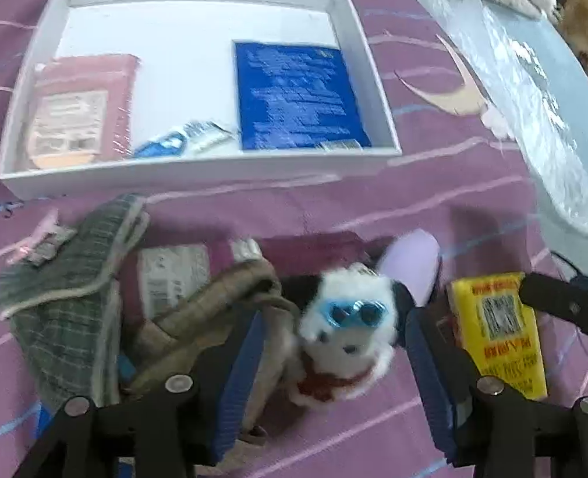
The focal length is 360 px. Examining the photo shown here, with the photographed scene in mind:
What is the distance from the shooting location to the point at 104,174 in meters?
0.183

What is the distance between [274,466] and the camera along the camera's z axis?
0.534 ft

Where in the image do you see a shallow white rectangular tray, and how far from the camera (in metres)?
(197, 178), 0.212 metres

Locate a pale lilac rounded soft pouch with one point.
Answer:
[415,259]

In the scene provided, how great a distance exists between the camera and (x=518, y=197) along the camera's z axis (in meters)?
0.276

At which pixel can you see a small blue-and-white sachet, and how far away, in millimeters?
[180,140], 227 millimeters

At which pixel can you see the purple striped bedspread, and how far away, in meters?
(395, 204), 0.252 meters

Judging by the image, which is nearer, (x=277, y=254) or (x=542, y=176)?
(x=277, y=254)

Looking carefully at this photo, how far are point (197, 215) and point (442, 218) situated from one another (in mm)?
174

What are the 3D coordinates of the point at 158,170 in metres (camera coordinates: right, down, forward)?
(-0.078, -0.038, 0.192)

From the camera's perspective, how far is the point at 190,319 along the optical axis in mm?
149

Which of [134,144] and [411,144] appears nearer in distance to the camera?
[134,144]

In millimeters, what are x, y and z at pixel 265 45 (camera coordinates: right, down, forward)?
(-27, -162, 270)

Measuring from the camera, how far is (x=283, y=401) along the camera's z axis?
0.593ft

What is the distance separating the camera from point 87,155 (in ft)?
0.610

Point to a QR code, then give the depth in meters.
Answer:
[503,332], 0.215 meters

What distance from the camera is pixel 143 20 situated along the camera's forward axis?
0.811ft

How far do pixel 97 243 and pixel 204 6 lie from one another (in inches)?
9.51

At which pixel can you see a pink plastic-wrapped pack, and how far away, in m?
[75,111], 0.188 m

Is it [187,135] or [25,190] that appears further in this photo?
[187,135]

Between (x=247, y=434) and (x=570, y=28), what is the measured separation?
1911mm

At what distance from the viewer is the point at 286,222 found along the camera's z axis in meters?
0.229

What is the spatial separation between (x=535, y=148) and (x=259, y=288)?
478mm
